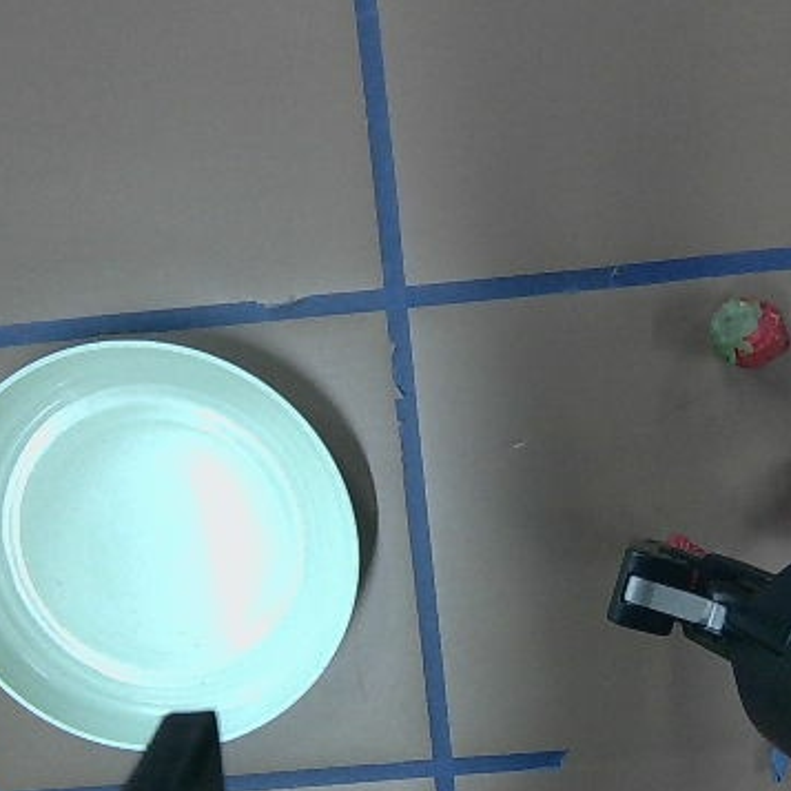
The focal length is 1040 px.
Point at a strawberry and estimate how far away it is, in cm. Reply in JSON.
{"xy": [745, 329], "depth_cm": 44.4}
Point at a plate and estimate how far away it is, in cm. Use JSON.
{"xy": [145, 546], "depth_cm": 49.5}
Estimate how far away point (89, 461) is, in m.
0.486
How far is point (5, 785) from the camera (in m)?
0.533
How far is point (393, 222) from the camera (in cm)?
46.4
